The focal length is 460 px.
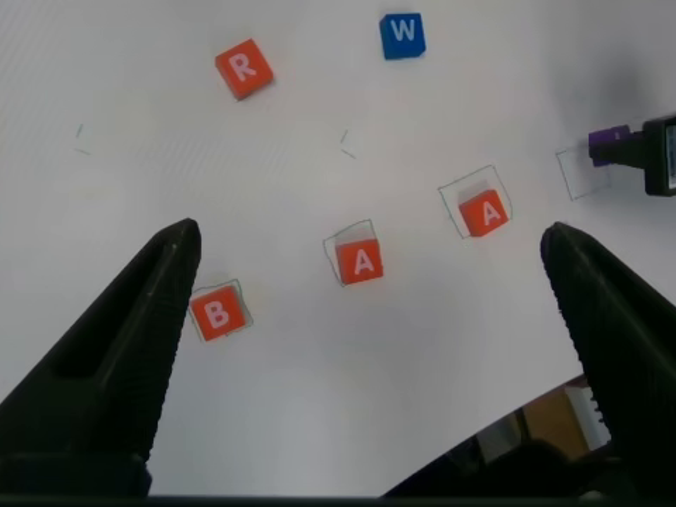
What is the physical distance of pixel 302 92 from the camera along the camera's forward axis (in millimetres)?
341

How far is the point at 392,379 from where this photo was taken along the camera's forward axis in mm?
366

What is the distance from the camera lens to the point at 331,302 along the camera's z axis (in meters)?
0.35

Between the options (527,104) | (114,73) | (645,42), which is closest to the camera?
(114,73)

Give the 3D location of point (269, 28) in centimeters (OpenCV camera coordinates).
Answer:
(-5.1, -16.6, 33.4)

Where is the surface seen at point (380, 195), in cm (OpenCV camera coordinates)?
(3.4, -4.6, 36.1)

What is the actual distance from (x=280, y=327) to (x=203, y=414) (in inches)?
3.25

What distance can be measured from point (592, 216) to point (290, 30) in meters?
0.31

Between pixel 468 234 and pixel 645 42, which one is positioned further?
pixel 645 42

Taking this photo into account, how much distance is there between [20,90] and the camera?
28.9 cm

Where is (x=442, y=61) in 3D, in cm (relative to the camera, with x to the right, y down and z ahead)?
(8.6, -15.9, 37.4)

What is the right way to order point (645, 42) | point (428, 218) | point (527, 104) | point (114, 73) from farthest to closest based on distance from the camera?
point (645, 42) > point (527, 104) > point (428, 218) > point (114, 73)

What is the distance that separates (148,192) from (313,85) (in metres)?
0.14

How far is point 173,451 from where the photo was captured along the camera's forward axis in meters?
0.32

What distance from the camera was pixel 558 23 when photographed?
1.334ft

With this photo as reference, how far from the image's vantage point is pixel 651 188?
0.31m

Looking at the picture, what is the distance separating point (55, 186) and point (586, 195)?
0.43m

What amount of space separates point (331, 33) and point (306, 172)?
0.360 feet

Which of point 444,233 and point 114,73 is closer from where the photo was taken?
point 114,73

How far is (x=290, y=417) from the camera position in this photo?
34.3cm

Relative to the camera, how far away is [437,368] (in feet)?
1.24

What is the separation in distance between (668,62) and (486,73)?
20.8 centimetres
